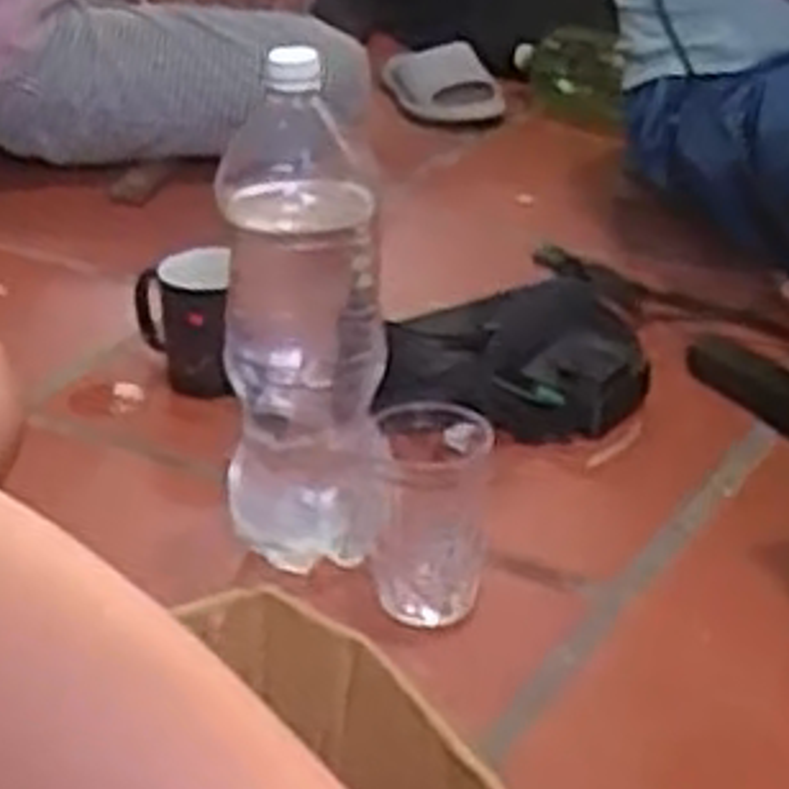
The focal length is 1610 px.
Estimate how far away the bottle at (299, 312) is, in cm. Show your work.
Edge pixels: (292, 47), (312, 573)
Actual size ≈ 31.9 cm
Size in pixels = √((312 − 292)² + (573 − 47)²) = 526 px
Distance from the camera = focal length × actual size / size in pixels = 1610 × 31.9 / 526 = 97.6 cm
